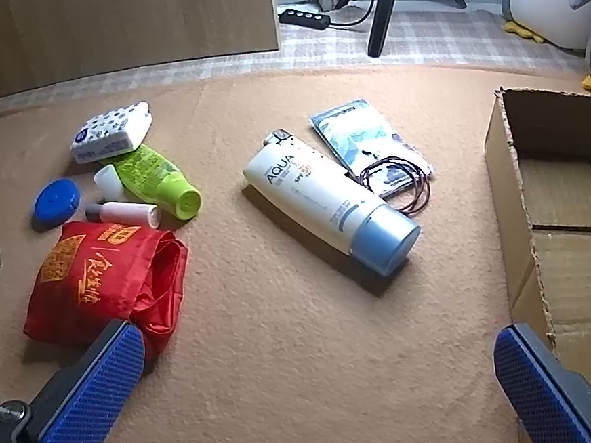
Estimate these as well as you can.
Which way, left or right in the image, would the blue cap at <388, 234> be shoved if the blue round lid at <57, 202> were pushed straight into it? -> right
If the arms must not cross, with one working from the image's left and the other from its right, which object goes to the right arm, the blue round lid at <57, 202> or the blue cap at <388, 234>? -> the blue cap
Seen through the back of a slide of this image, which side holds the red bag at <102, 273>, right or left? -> right
